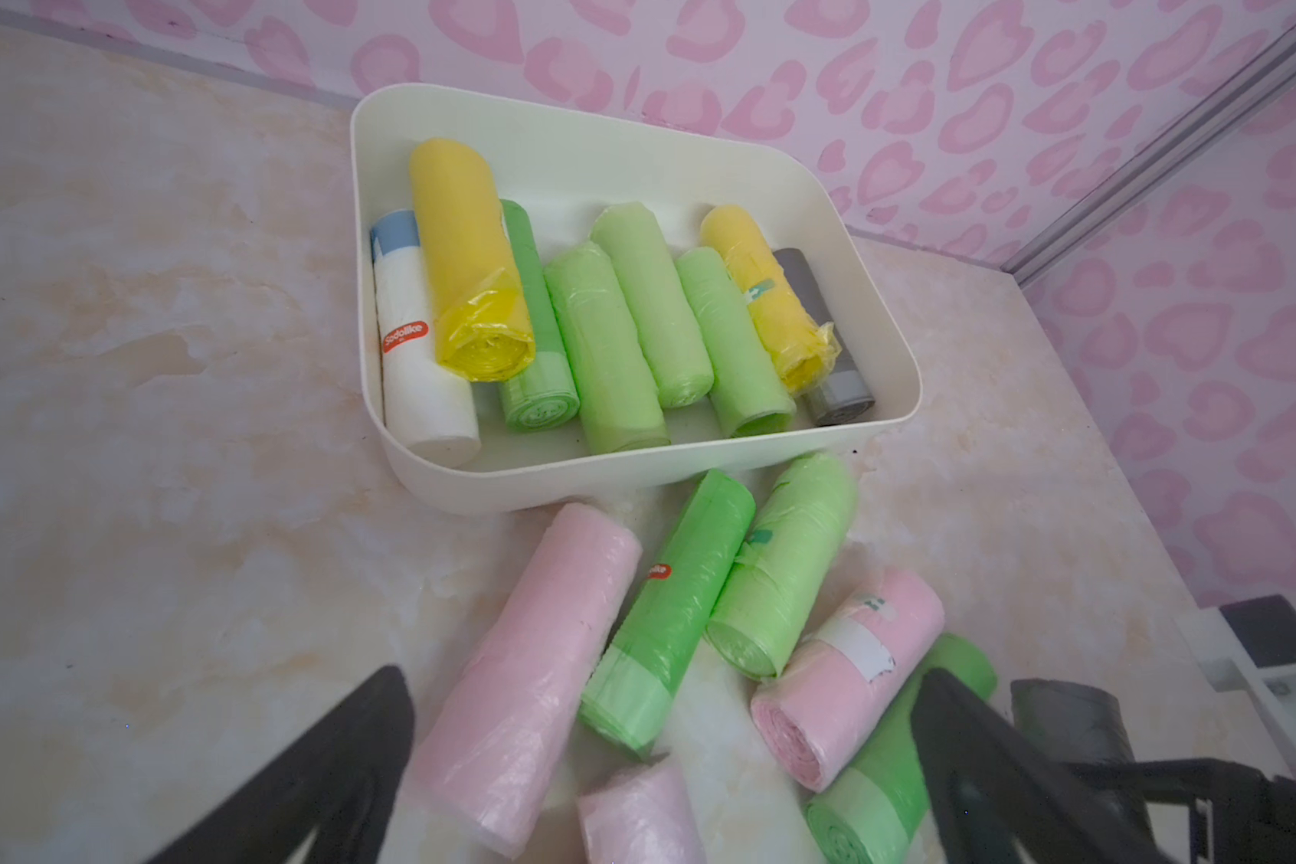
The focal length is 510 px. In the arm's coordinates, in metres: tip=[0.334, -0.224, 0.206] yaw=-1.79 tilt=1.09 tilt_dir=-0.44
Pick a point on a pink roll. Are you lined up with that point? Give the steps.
Pink roll: at (532, 679)
Where the gripper would land, going straight down: (521, 732)
Offset right in the picture ≈ 0.002 m
Offset up in the picture ≈ 0.019 m
Picture right, in the arm's axes = (cos(yaw), sin(yaw)) = (cos(-1.79), sin(-1.79)) = (-0.217, -0.976)
Picture up, in the arm's axes = (-sin(yaw), cos(yaw)) = (0.976, -0.217)
Move = offset right × picture right + offset up × picture up = 0.002 × (-0.217, -0.976) + 0.019 × (0.976, -0.217) = (0.018, -0.006) m
New position = tip + move = (0.334, -0.224) + (0.018, -0.006) = (0.352, -0.230) m
Distance to move = √(0.018² + (-0.006)²) = 0.019 m
Lined up (within 0.02 m)? 0.019 < 0.02, so yes
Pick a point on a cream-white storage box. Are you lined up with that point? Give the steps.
Cream-white storage box: at (577, 487)
Where the gripper would land, going straight down: (521, 732)
Offset right in the picture ≈ 0.015 m
Offset up in the picture ≈ 0.107 m
Picture right, in the arm's axes = (cos(yaw), sin(yaw)) = (cos(-1.79), sin(-1.79)) = (-0.217, -0.976)
Picture up, in the arm's axes = (-sin(yaw), cos(yaw)) = (0.976, -0.217)
Move = offset right × picture right + offset up × picture up = 0.015 × (-0.217, -0.976) + 0.107 × (0.976, -0.217) = (0.101, -0.038) m
New position = tip + move = (0.334, -0.224) + (0.101, -0.038) = (0.435, -0.262) m
Distance to move = √(0.101² + (-0.038)²) = 0.108 m
Lined up (within 0.02 m)? 0.108 ≥ 0.02, so no
